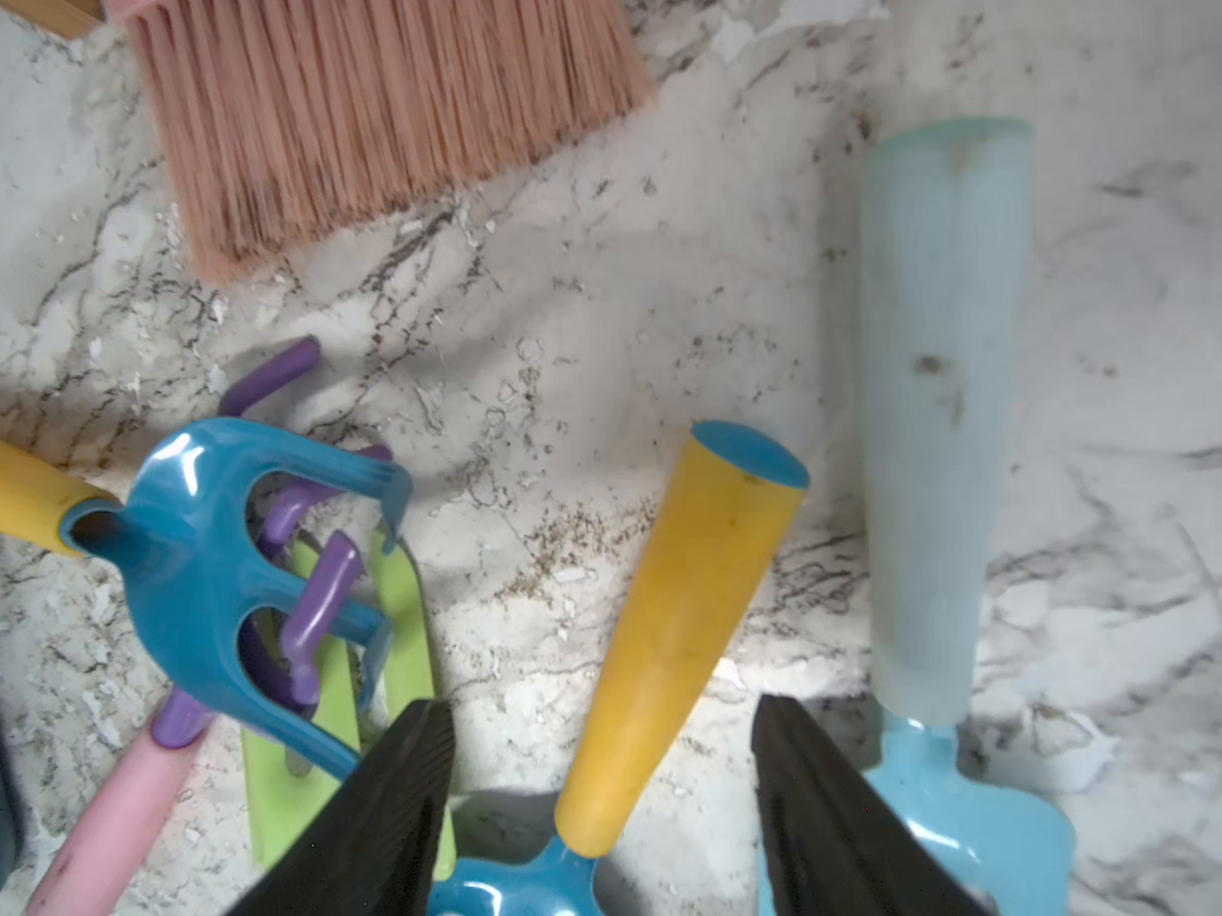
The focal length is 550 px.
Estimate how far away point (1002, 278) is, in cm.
8.7
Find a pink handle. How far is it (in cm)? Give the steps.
Location: (113, 836)
Opposite edges: (86, 809), (149, 849)
Apparent span = sqrt((149 - 86)^2 + (849 - 809)^2) = 75 px
Physical span: about 2.3 cm
Depth = focal length * physical span / apparent span = 550 * 2.3 / 75 = 16.9 cm
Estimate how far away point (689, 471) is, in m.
0.11
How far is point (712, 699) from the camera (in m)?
0.14
